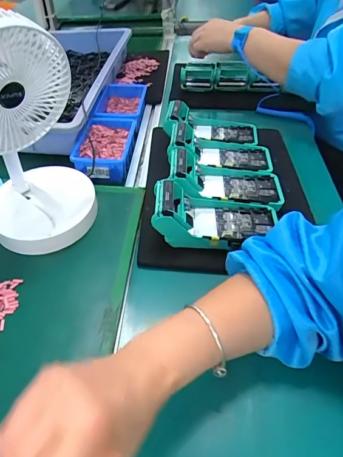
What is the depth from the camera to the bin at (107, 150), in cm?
63.4
